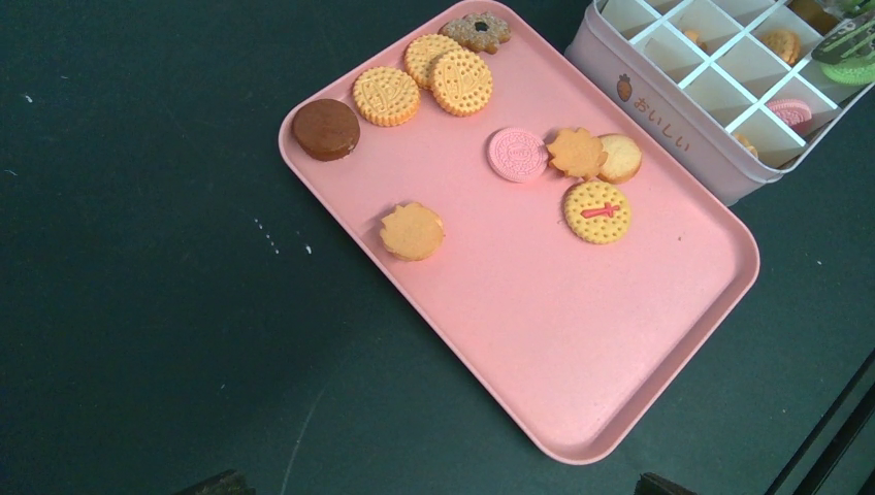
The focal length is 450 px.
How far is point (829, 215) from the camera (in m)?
0.347
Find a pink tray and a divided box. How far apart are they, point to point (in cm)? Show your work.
Pink tray: pixel (578, 341), depth ≈ 29.6 cm
Divided box: pixel (659, 113), depth ≈ 32.3 cm
Difference in the image plane ≈ 17.3 cm
Depth difference = 32.3 − 29.6 = 2.7 cm
Straight-line distance = √(difference in the image plane² + depth difference²) = √(17.3² + 2.7²) = 17.5 cm
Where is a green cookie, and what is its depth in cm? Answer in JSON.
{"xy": [852, 71], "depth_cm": 31.6}
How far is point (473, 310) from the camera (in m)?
0.295
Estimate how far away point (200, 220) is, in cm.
29.8
